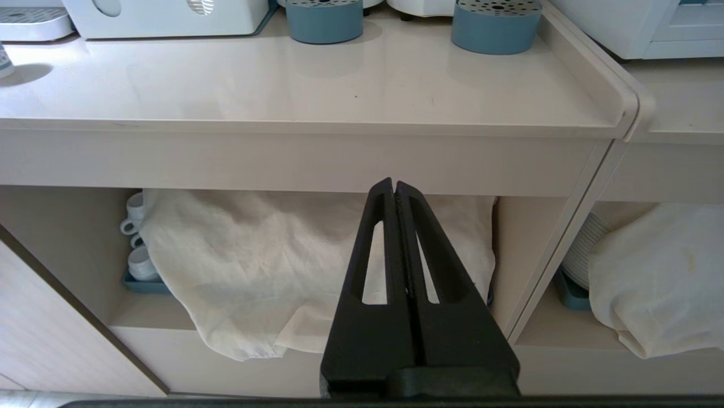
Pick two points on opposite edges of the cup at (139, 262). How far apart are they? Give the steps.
Physical size ≈ 7.4 cm
Endpoints: (133, 249), (147, 281)
Size in pixels = √((147 - 133)² + (281 - 249)²) = 35 px
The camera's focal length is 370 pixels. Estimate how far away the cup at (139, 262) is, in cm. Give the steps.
Depth = focal length × physical size / size in pixels = 370 × 7.4 / 35 = 78.2 cm
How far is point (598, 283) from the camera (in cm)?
68.5
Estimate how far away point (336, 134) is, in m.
0.399
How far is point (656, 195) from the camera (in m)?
0.438
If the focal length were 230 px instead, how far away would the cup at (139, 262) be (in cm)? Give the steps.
Depth = focal length × physical size / size in pixels = 230 × 7.4 / 35 = 48.6 cm
